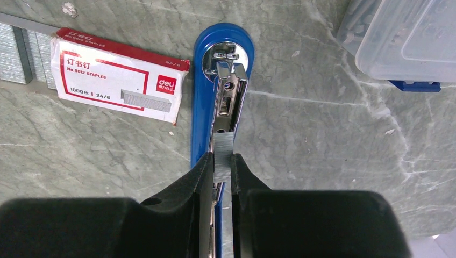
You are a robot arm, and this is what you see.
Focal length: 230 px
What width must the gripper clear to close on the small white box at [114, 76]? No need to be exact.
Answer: approx. 38 millimeters
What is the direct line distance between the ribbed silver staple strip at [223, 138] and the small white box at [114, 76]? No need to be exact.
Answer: approx. 68 millimeters
